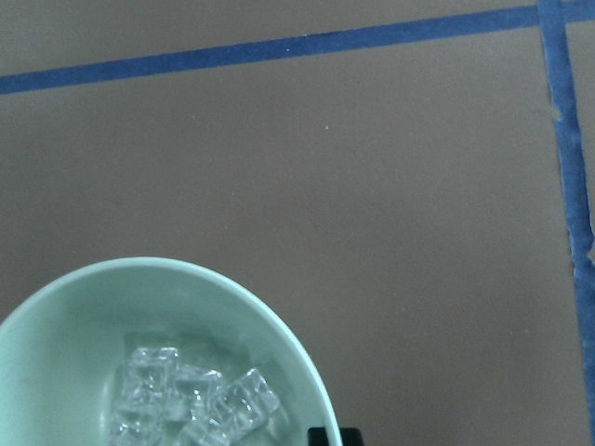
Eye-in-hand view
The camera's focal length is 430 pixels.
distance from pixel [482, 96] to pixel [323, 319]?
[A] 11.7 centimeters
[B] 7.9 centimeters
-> A
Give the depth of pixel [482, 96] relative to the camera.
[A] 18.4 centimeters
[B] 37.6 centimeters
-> A
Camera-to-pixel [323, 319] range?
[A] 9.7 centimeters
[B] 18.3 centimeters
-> B
